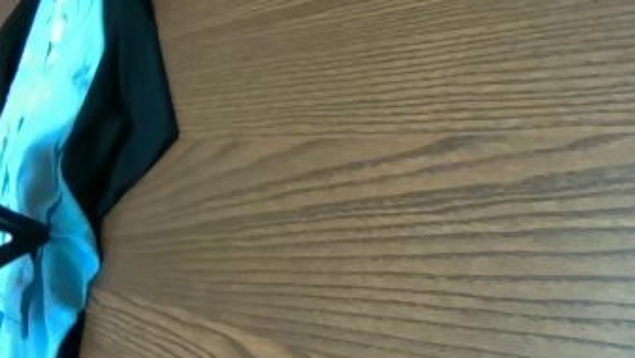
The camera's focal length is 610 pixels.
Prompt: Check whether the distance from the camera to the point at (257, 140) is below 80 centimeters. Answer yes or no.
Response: yes

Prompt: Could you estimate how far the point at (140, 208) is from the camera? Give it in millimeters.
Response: roughly 503 millimeters

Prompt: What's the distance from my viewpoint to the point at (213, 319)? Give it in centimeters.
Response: roughly 40 centimeters

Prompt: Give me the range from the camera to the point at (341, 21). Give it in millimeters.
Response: roughly 373 millimeters

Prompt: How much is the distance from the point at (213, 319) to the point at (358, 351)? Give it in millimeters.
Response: roughly 128 millimeters

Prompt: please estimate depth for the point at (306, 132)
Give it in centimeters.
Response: roughly 38 centimeters

